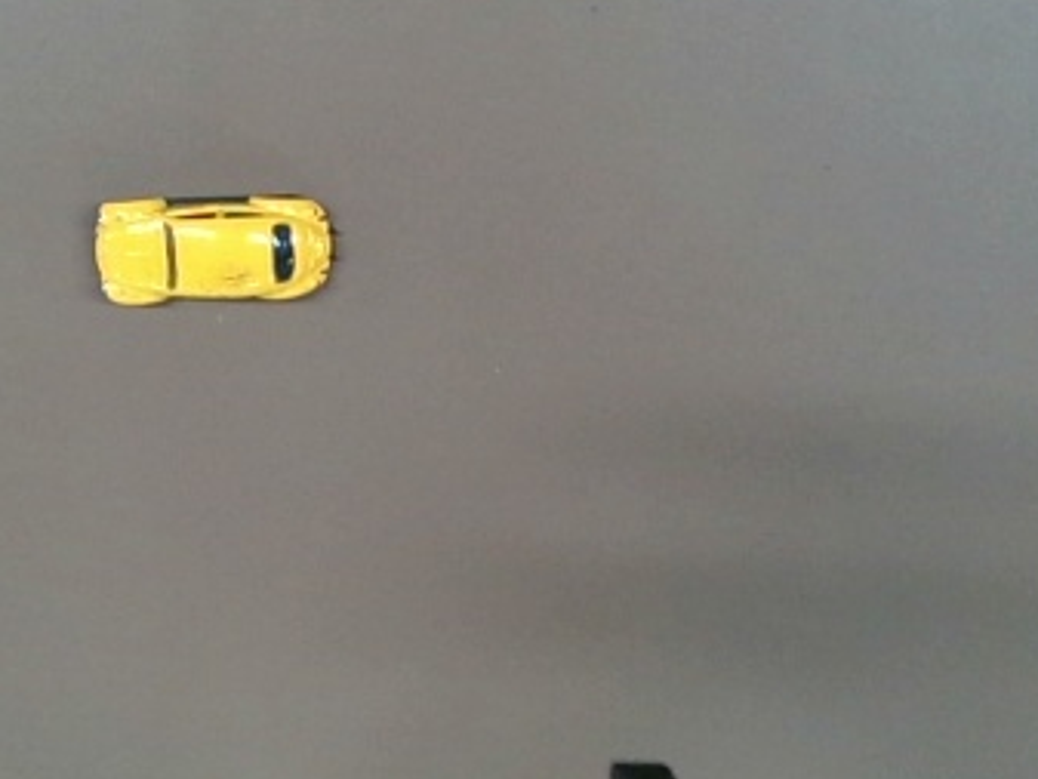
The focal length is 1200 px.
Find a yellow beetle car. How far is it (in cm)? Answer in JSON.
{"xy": [260, 247], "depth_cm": 52.1}
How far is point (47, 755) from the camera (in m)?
0.620
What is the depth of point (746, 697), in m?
0.601
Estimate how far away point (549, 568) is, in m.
0.589
